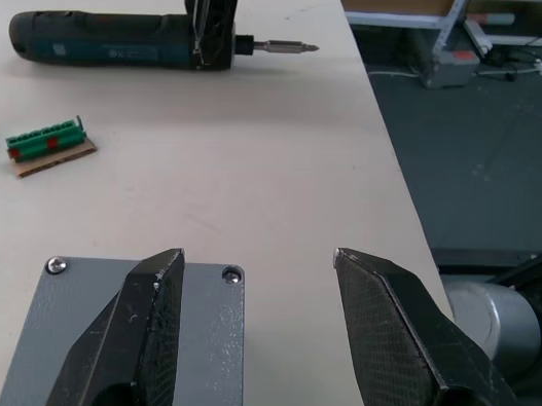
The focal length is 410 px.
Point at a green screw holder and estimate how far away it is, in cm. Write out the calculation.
Position in the image: (32, 145)
Edge pixels: (7, 152), (84, 128)
Span in the image = sqrt((84 - 7)^2 + (152 - 128)^2) = 81 px
Physical span ≈ 4.8 cm
Depth = focal length * physical span / span in the image = 410 * 4.8 / 81 = 24.3 cm
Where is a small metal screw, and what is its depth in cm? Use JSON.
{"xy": [55, 266], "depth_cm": 15.1}
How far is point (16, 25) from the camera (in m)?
0.296
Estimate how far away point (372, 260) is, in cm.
8.5
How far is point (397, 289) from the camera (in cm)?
7.1
